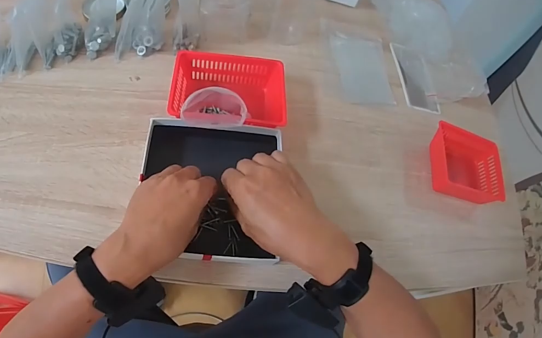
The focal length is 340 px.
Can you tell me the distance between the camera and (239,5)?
0.548 meters

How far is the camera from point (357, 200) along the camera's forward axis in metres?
0.477

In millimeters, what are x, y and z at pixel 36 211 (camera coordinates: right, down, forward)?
(-308, 58, 367)

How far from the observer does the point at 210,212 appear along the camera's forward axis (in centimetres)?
41.3

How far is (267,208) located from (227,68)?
0.821ft

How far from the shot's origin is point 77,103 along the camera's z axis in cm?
44.6

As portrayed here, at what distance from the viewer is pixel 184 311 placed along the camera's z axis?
989 mm

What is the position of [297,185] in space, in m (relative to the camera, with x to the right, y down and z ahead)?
(0.029, 0.018, 0.363)

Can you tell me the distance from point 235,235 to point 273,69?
0.802 ft

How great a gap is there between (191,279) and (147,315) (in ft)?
0.563

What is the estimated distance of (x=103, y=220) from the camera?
388 millimetres

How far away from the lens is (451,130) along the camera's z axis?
0.506 metres

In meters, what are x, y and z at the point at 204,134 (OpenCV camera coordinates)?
(-0.088, -0.046, 0.442)

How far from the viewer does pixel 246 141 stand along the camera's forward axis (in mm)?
457

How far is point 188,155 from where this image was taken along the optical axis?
17.41 inches
